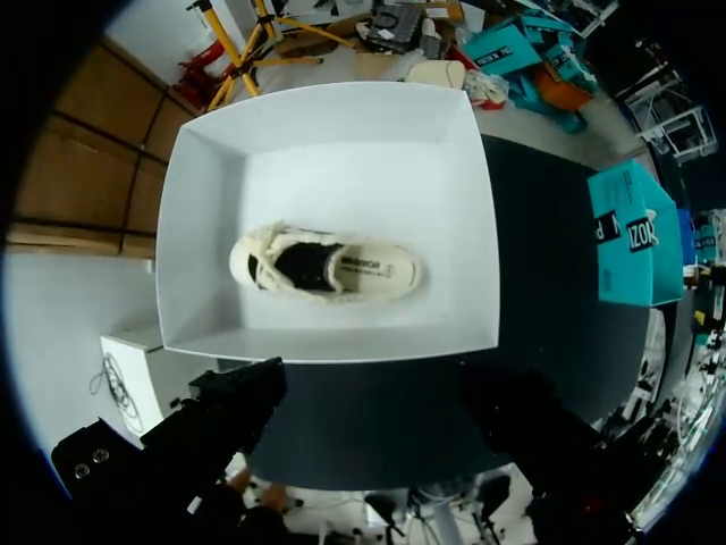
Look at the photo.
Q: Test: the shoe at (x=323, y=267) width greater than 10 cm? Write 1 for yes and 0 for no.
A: 0
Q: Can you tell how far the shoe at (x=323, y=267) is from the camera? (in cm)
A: Close to 26.6 cm.
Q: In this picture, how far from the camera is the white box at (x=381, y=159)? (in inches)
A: The camera is 13.4 in from the white box at (x=381, y=159).
